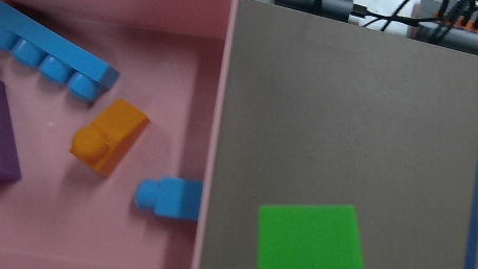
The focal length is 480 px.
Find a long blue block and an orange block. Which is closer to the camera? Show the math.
Long blue block: pixel (38, 47), depth ~ 44.0 cm
Orange block: pixel (100, 145), depth ~ 39.7 cm
Comparison: 39.7 < 44.0
Closer to the camera: orange block
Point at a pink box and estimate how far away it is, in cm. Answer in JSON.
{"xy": [66, 228], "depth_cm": 41.9}
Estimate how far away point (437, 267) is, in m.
0.422
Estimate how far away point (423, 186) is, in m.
0.443
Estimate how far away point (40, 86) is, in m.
0.459
